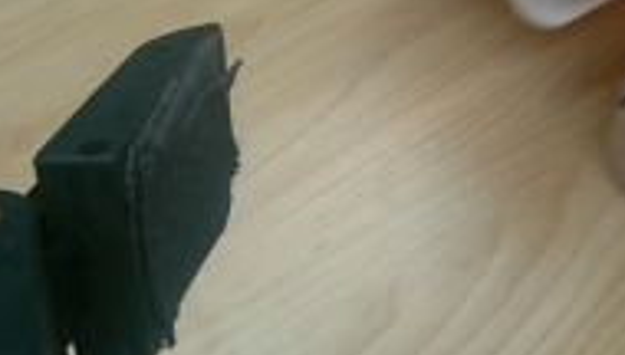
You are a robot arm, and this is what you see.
Q1. Could you estimate how far point (452, 100) is from the camera?
1: 8 inches
2: 13 inches
3: 31 inches
4: 20 inches
A1. 2

Q2. Tell me the distance between the camera and point (340, 83).
1: 13 inches
2: 28 inches
A2. 1

Q3. From the camera, how far is point (475, 175)?
1: 12 inches
2: 6 inches
A3. 1

Q4. How far away from the viewer does point (462, 336) sit?
1: 11 inches
2: 19 inches
3: 6 inches
4: 35 inches
A4. 1

Q5. How far back from the lens is point (590, 162)?
1: 12 inches
2: 6 inches
3: 17 inches
4: 8 inches
A5. 1

